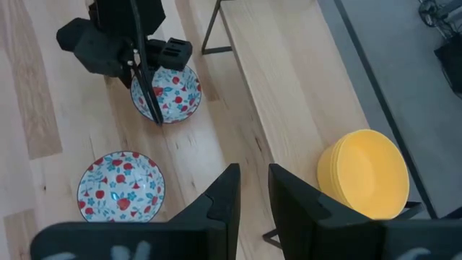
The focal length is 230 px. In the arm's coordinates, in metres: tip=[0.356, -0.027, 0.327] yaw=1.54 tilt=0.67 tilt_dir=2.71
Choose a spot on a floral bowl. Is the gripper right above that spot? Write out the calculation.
Floral bowl: pixel (120, 192)
Where the gripper would land: (182, 184)
Error right in the picture ≈ -0.101 m
Error up in the picture ≈ -0.015 m
Picture right, in the arm's axes = (cos(yaw), sin(yaw)) = (cos(1.54), sin(1.54)) = (0.031, 1.000)
Picture up, in the arm's axes = (-sin(yaw), cos(yaw)) = (-1.000, 0.031)
Move = error right · picture right + error up · picture up = -0.101 · (0.031, 1.000) + (-0.015) · (-1.000, 0.031) = (0.012, -0.101) m
Goal = tip + move = (0.356, -0.027) + (0.012, -0.101) = (0.368, -0.128) m
Length of the move = √(0.012² + (-0.101)²) = 0.102 m
Lined up (within 0.02 m)? 0.102 ≥ 0.02, so no
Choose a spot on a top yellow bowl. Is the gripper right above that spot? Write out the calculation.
Top yellow bowl: pixel (369, 172)
Where the gripper would land: (182, 184)
Error right in the picture ≈ 0.255 m
Error up in the picture ≈ 0.016 m
Picture right, in the arm's axes = (cos(yaw), sin(yaw)) = (cos(1.54), sin(1.54)) = (0.031, 1.000)
Picture up, in the arm's axes = (-sin(yaw), cos(yaw)) = (-1.000, 0.031)
Move = error right · picture right + error up · picture up = 0.255 · (0.031, 1.000) + 0.016 · (-1.000, 0.031) = (-0.008, 0.255) m
Goal = tip + move = (0.356, -0.027) + (-0.008, 0.255) = (0.348, 0.228) m
Length of the move = √((-0.008)² + 0.255²) = 0.255 m
Lined up (within 0.02 m)? 0.255 ≥ 0.02, so no
